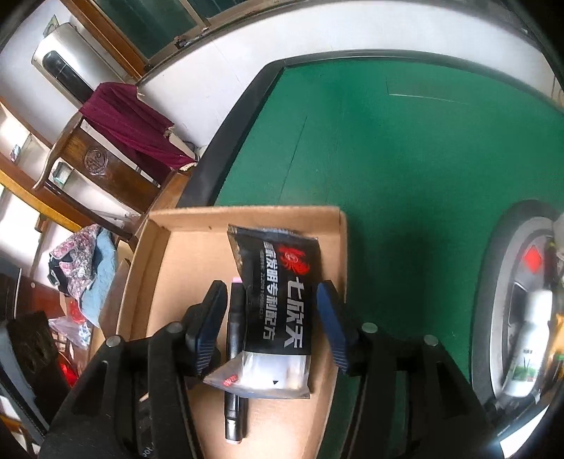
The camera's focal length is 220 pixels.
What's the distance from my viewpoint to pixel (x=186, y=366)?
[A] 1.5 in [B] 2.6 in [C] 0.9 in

[B] 2.6 in

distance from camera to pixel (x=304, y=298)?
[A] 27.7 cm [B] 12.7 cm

[B] 12.7 cm

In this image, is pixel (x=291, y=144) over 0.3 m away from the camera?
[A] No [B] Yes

[A] No

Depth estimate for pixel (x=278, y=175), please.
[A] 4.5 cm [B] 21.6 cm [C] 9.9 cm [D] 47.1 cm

[B] 21.6 cm

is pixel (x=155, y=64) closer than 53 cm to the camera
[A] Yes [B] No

[B] No

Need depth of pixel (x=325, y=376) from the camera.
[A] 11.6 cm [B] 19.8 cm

[A] 11.6 cm

